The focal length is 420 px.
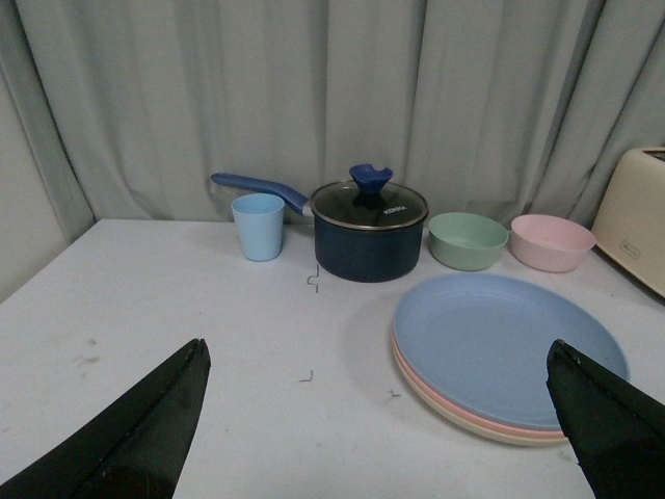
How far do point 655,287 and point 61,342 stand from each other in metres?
0.747

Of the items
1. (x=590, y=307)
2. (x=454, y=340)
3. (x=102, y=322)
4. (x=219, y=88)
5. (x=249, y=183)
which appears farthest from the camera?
(x=249, y=183)

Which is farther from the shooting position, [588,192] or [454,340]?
[588,192]

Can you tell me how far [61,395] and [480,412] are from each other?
0.398 meters

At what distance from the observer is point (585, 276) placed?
1.995 ft

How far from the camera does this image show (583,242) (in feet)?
2.071

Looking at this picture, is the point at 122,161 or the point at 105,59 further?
the point at 122,161

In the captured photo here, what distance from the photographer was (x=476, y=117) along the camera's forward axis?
585mm

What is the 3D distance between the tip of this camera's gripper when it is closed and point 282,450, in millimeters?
302

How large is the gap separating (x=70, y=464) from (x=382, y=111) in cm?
59.8

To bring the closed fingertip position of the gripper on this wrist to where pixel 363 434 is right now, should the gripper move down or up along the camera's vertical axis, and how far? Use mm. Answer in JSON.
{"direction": "down", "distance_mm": 140}

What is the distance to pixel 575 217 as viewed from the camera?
696mm

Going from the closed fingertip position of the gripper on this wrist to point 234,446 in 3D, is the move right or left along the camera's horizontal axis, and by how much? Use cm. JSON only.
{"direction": "left", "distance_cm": 9.5}

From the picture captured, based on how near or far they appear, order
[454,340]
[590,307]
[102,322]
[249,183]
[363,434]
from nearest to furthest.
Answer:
1. [363,434]
2. [454,340]
3. [102,322]
4. [590,307]
5. [249,183]

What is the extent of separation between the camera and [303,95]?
594 mm

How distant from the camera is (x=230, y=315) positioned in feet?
1.689

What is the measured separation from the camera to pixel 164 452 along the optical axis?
0.080m

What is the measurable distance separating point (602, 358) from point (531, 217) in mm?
316

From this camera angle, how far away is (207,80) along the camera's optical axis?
587mm

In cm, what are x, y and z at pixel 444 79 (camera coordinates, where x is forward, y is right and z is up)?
(55.7, 15.1, 23.8)

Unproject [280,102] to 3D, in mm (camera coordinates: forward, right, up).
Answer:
(597, -76, 221)

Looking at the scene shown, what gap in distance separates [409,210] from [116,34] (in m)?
0.460

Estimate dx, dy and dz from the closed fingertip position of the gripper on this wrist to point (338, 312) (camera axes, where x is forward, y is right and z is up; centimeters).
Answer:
(42.1, -0.2, -5.0)

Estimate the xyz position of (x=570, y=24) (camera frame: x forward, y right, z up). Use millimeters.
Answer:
(516, 300, 291)

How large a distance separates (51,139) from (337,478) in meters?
0.614

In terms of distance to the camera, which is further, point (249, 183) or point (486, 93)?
point (249, 183)

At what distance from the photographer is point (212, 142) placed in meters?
0.637
